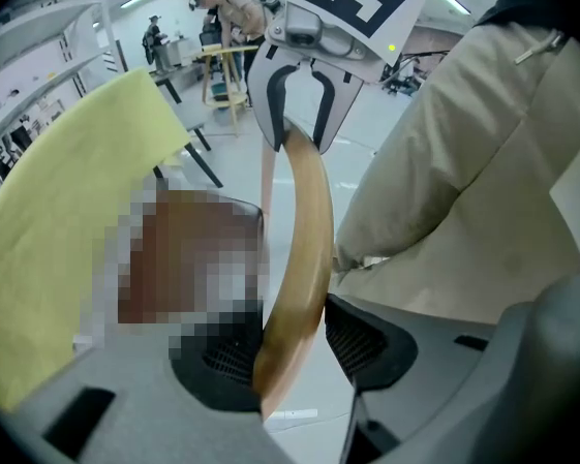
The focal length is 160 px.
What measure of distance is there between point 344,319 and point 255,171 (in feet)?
3.705

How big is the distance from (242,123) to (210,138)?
1.211 feet

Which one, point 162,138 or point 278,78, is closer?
point 278,78

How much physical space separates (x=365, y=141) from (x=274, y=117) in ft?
5.601

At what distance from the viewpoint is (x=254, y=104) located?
127 mm

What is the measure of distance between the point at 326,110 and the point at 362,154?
4.740 feet

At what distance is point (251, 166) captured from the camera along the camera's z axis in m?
1.071

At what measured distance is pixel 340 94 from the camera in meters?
0.110

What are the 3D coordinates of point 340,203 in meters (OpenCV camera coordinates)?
(0.349, -0.197, 1.033)

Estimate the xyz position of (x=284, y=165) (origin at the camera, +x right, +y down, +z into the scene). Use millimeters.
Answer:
(-39, -498, 1112)

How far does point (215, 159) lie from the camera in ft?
3.515

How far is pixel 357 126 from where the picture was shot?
1.517 m

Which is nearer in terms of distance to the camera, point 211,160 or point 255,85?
point 255,85

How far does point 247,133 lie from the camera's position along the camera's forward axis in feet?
4.059

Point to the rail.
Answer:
(299, 255)

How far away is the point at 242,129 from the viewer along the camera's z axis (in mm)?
1261

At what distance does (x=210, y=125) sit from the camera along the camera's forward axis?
4.138 ft

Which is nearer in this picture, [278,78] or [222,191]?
[278,78]
